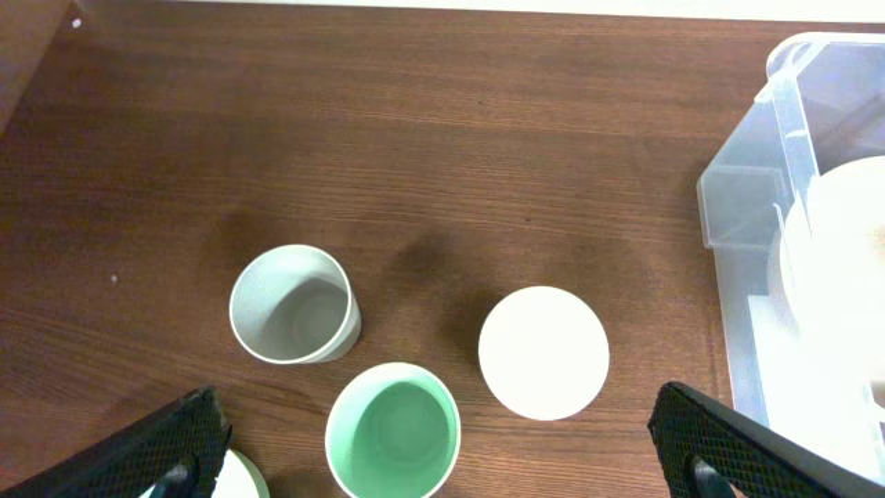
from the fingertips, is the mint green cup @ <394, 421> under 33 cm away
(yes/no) Yes.
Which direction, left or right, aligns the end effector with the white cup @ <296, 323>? Left.
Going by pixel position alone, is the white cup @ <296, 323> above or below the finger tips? Above.
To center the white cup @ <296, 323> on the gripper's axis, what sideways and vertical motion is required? 11.9 cm left; 14.1 cm down.
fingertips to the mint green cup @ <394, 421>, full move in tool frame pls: 3.6 cm left; 18.7 cm down; 17.1 cm forward.
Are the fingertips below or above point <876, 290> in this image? Below.
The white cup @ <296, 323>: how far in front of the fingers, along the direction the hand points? Approx. 23.0 cm.
